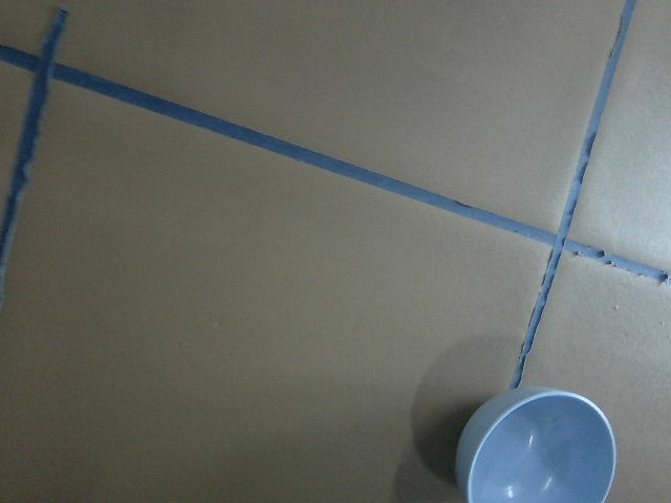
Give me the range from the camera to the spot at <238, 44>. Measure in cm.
32.5 cm

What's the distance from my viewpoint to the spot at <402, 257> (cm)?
37.6 cm

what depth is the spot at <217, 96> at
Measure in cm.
32.6 cm

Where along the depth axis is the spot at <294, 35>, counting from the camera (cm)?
33.4 cm

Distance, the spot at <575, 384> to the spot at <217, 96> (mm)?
386 mm

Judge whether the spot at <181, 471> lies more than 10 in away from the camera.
Yep

